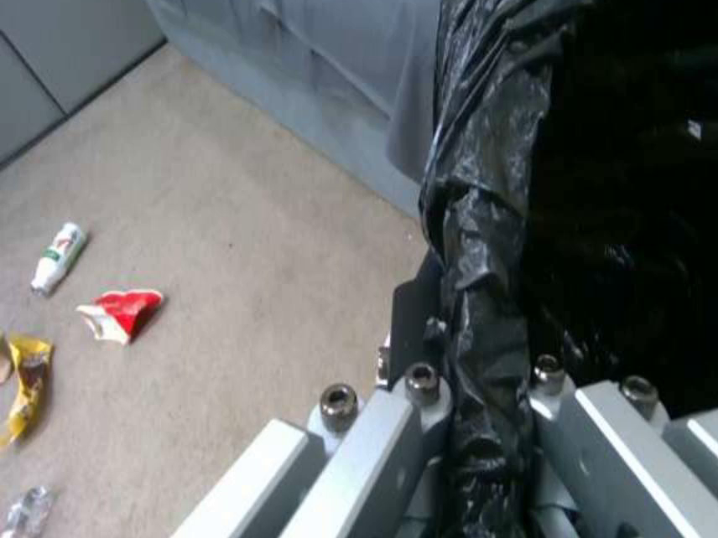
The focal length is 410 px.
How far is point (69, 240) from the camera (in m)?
0.92
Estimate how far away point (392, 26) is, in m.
0.46
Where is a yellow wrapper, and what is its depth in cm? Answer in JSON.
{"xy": [25, 383], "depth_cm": 73.7}
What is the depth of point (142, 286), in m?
0.82
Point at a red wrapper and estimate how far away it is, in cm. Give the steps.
Pixel: (122, 312)
Endpoints: (92, 330), (162, 294)
Size in the image = sqrt((162 - 92)**2 + (330 - 294)**2) = 79 px
True size ~ 13.9 cm
Depth = focal length * true size / size in the image = 410 * 13.9 / 79 = 72.1 cm
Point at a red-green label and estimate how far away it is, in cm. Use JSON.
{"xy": [56, 257], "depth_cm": 90.0}
